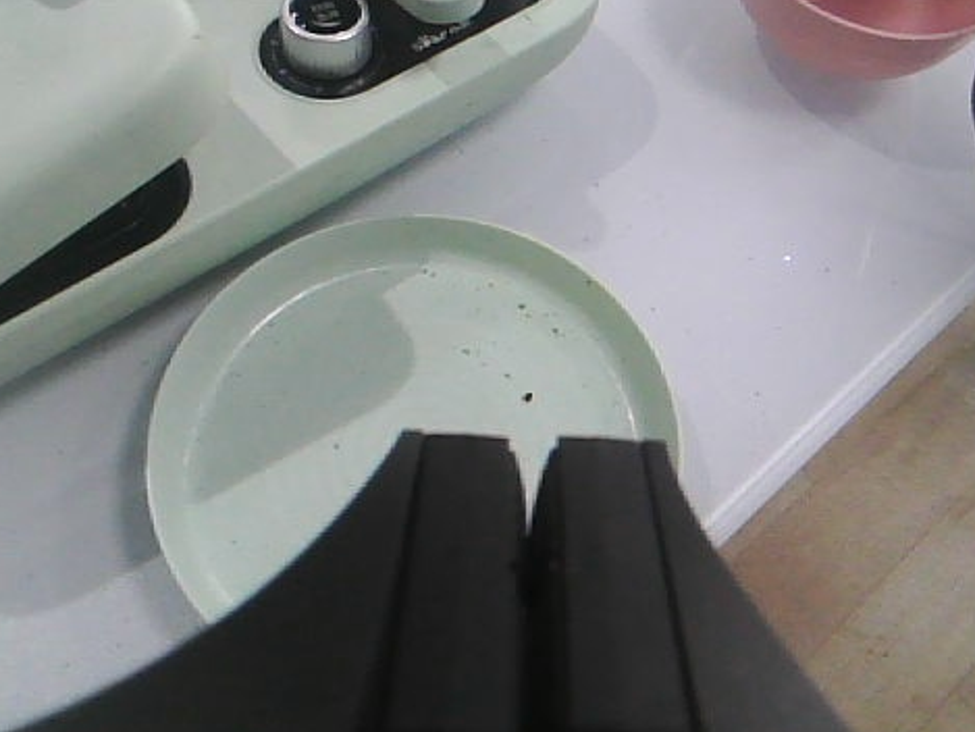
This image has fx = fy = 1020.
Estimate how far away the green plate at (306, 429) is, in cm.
36.9
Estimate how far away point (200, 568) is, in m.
0.335
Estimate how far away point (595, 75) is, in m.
0.496
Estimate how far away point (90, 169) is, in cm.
29.7
